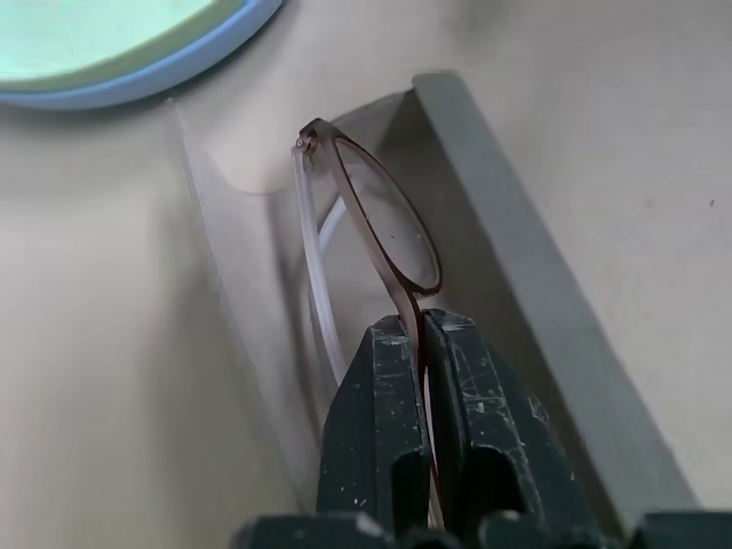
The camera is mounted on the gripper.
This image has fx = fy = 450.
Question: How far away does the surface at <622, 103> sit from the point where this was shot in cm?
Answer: 17.5

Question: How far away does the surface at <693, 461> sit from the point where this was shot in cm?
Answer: 13.3

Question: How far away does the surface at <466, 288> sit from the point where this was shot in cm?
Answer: 13.4

